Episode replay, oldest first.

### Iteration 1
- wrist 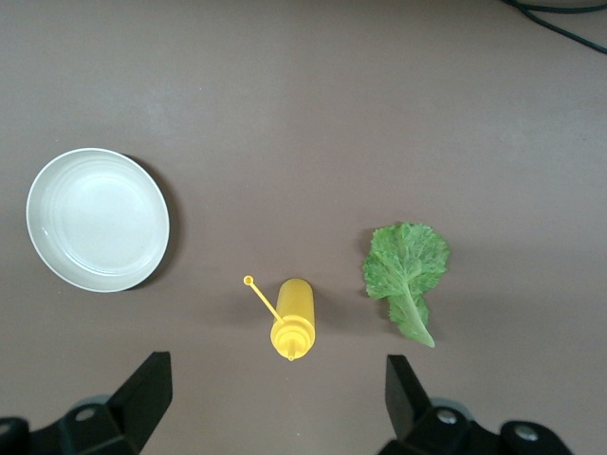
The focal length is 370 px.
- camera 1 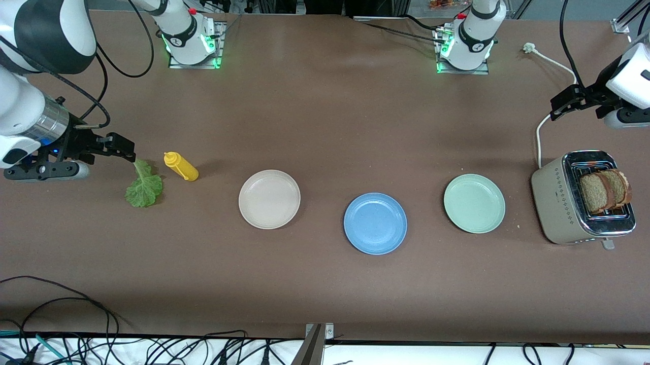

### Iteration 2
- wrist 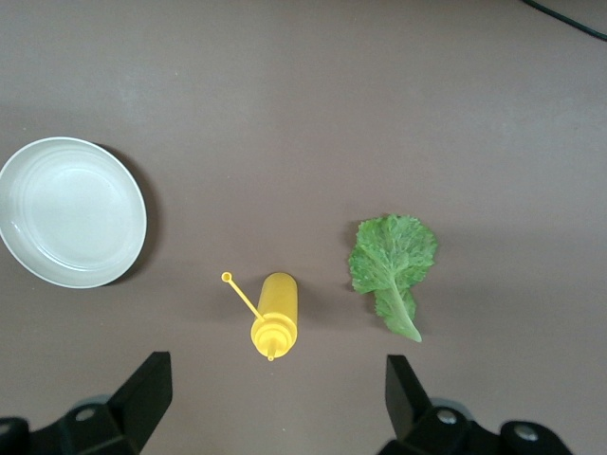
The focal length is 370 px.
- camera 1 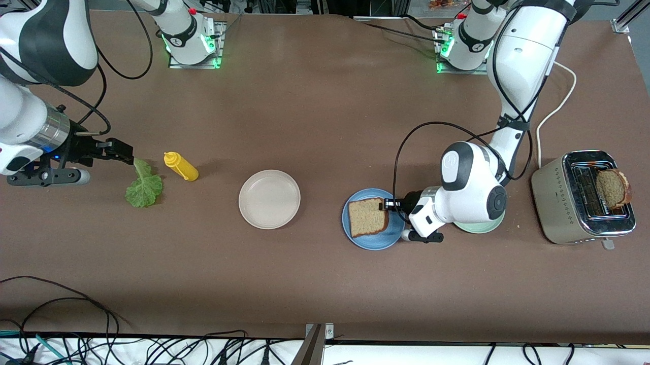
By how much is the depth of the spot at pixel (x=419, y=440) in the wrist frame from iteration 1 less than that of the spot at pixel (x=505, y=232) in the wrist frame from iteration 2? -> 0.398 m
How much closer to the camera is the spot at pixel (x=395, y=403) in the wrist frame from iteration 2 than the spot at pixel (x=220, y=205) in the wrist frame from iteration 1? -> 0.381 m
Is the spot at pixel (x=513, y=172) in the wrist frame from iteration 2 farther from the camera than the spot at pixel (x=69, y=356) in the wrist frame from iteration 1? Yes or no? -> No
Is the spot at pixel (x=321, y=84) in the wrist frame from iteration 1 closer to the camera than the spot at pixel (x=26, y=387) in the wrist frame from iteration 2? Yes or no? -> Yes
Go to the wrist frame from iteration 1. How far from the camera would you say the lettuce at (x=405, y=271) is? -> ~0.495 m
